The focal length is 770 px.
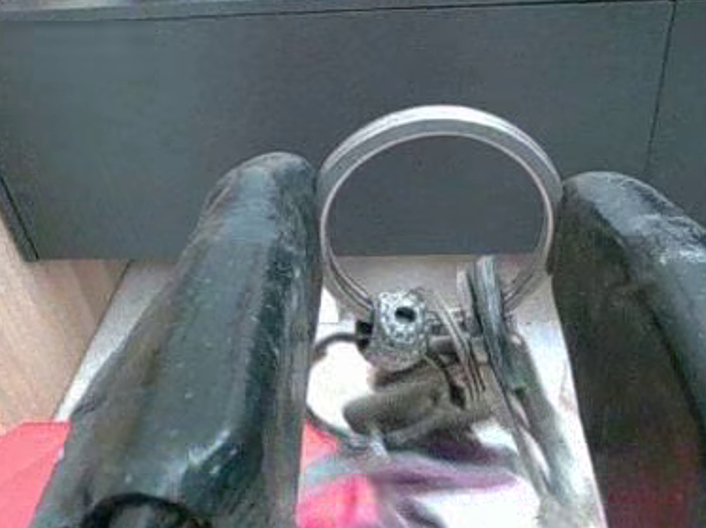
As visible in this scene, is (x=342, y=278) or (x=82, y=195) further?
(x=82, y=195)

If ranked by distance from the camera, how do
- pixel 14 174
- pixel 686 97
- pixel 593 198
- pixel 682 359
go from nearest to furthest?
1. pixel 682 359
2. pixel 593 198
3. pixel 686 97
4. pixel 14 174

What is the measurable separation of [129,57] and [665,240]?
0.823 m

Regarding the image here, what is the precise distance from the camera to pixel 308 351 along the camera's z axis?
0.075 metres

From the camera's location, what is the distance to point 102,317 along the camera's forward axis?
1228mm

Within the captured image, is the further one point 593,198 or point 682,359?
point 593,198

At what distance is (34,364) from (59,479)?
1067mm

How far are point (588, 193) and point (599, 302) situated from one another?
17mm

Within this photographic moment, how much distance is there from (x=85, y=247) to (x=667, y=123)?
0.721 meters

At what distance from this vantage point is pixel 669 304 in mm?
65

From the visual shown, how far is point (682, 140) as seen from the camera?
816 mm

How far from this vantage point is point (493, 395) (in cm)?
10.1

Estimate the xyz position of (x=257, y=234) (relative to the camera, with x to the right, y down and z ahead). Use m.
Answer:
(-0.009, -0.003, 0.075)

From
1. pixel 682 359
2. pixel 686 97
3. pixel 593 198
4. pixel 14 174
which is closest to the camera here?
pixel 682 359

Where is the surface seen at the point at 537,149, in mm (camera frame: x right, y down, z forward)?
(24, -15, 99)

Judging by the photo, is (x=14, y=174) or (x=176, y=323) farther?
(x=14, y=174)

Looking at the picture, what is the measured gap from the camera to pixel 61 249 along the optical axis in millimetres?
1006

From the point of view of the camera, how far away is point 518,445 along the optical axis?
0.101m

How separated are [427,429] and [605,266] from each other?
3.8 cm

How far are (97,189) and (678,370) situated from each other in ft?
3.084

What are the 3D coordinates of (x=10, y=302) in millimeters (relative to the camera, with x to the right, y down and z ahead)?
(-432, 47, 996)

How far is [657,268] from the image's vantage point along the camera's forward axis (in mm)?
68

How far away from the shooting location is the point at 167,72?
82.7 centimetres
